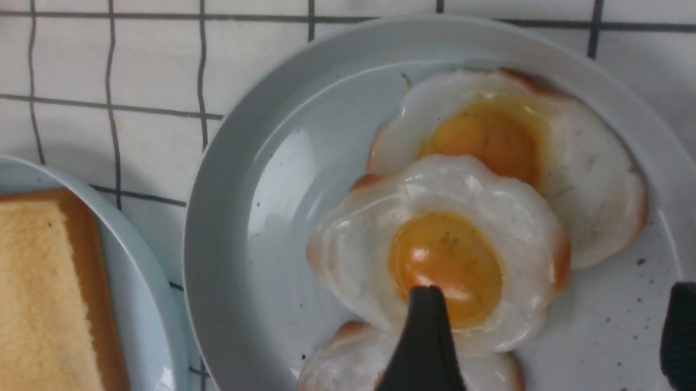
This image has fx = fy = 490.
> between the point at x=550, y=26 and the point at x=217, y=171 which is further from camera
Answer in a sentence.
When the point at x=550, y=26 and the point at x=217, y=171 are compared by camera distance, the farther is the point at x=217, y=171.
> between the point at x=110, y=353 and the point at x=237, y=133 which is further from camera
Answer in a sentence.
When the point at x=110, y=353 and the point at x=237, y=133 are compared by camera distance, the farther is the point at x=110, y=353.
> between the point at x=26, y=83 and the point at x=499, y=65 which is further from camera
Answer in a sentence.
When the point at x=26, y=83 and the point at x=499, y=65 are compared by camera distance, the farther is the point at x=26, y=83.
> The point at x=317, y=30 — depth (centimetres)? Answer in a sentence.
Relative to the camera, the point at x=317, y=30 sits at a depth of 18.8 cm.
> Distance, the point at x=317, y=30 to the point at x=26, y=83 (centimetres)? Reply in plain English.
Straight-line distance, the point at x=317, y=30 to the point at x=26, y=83: 16.4 cm.
